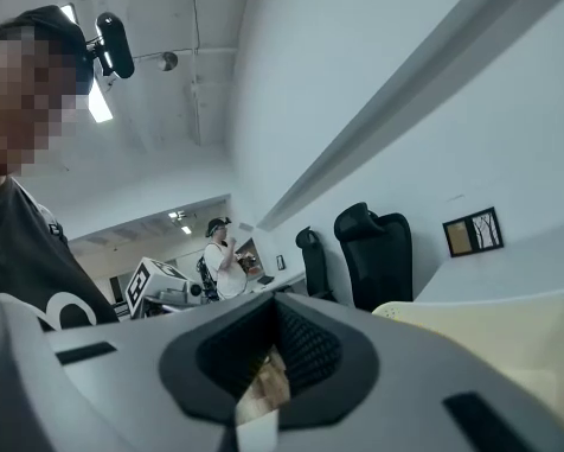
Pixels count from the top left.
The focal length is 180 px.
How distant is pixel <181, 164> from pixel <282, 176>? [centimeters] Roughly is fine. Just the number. 186
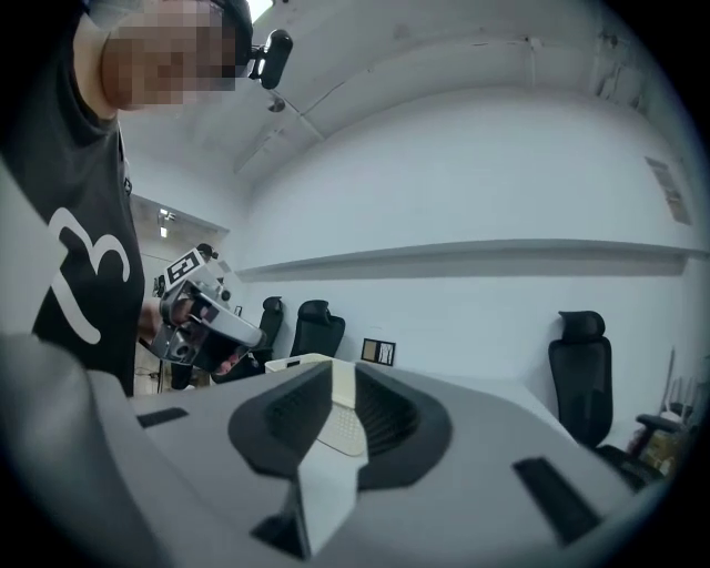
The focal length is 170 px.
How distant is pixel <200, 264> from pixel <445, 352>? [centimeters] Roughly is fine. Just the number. 108
